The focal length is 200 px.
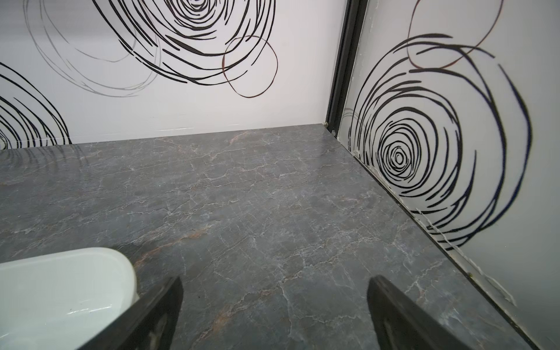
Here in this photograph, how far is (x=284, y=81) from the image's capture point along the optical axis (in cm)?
46.3

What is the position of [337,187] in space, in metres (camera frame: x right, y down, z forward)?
(0.101, 0.020, 0.315)

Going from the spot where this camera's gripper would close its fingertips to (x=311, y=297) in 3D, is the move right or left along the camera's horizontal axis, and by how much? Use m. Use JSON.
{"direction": "right", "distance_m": 0.036}

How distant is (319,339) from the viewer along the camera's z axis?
0.166 m

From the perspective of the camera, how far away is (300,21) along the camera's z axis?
0.412 m

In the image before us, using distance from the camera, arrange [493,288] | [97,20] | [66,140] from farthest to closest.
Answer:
[66,140], [97,20], [493,288]

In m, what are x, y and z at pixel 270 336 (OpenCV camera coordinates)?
(-0.003, 0.129, 0.167)

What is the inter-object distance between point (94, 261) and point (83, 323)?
63mm

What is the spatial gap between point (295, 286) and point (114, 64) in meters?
0.489

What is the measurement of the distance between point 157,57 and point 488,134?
536mm

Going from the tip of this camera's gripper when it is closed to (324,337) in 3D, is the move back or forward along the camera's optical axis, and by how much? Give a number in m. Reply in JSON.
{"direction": "forward", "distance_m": 0.072}

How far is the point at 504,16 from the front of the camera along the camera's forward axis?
0.203 metres

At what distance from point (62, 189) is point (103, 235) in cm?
14.3

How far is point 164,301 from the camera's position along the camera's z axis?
81mm

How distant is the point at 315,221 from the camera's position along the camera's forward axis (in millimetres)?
261

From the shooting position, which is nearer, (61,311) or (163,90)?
(61,311)

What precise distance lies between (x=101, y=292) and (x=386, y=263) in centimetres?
28.3

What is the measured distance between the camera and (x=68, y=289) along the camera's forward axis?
16.9cm

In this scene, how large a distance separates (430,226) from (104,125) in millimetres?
653

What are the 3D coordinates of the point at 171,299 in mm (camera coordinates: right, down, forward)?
(-45, 52, 87)

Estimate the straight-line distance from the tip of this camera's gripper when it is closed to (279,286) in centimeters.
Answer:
11.7

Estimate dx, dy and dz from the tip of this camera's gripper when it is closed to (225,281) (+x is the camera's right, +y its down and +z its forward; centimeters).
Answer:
(-5.1, 5.2, 10.6)

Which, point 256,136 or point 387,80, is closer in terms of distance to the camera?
point 387,80

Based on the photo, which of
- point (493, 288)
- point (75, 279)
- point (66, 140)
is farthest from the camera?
point (66, 140)

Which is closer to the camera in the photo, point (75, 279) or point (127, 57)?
point (75, 279)

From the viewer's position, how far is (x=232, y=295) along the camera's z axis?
191 mm

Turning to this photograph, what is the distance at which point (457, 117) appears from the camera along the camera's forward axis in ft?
0.834
